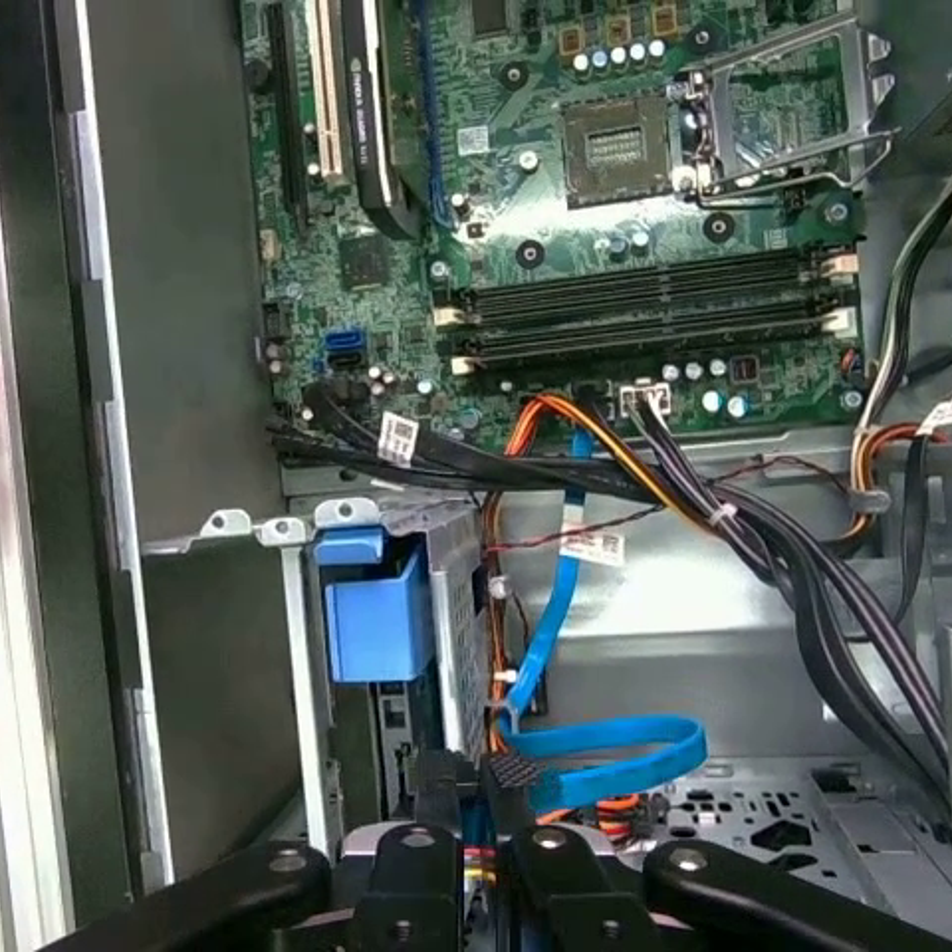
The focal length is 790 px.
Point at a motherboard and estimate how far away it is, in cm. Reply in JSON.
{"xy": [496, 217], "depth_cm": 33.2}
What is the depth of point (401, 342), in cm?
34.2
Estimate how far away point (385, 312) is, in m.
0.34
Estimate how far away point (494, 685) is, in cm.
27.9
